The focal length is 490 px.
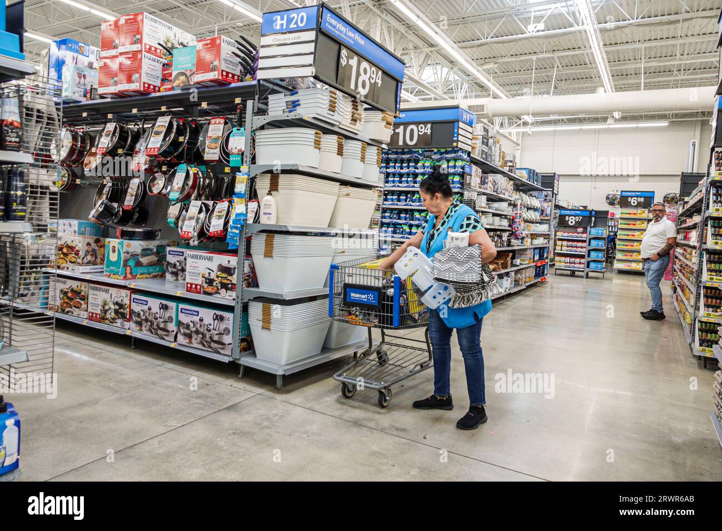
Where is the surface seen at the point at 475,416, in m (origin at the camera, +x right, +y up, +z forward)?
(0.73, -0.96, 3.12)

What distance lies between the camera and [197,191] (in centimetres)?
428

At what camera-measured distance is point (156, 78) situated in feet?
14.8

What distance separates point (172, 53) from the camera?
4.57m

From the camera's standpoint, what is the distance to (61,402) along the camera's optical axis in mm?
3172

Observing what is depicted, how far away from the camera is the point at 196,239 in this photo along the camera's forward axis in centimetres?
405

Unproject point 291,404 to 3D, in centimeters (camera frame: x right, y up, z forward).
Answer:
(-48, -96, 337)

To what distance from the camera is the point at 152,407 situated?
3.16 m

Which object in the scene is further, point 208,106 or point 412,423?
point 208,106

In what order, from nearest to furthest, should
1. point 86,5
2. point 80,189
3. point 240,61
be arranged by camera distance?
point 240,61 → point 80,189 → point 86,5

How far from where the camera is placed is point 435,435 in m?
2.98

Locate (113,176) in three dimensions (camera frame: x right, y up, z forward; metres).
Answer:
(-2.68, 0.96, 5.28)

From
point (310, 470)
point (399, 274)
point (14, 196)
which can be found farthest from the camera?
point (399, 274)

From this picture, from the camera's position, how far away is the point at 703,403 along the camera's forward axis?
3848mm

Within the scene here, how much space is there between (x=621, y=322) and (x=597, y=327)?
73 cm

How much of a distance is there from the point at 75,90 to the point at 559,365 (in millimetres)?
5606

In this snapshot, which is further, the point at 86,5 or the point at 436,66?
the point at 436,66

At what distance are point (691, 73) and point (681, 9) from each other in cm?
582

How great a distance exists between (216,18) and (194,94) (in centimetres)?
1056

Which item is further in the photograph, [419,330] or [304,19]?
[419,330]

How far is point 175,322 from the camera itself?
4152 millimetres

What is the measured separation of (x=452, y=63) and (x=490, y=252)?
14002mm

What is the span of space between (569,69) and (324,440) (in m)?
16.6
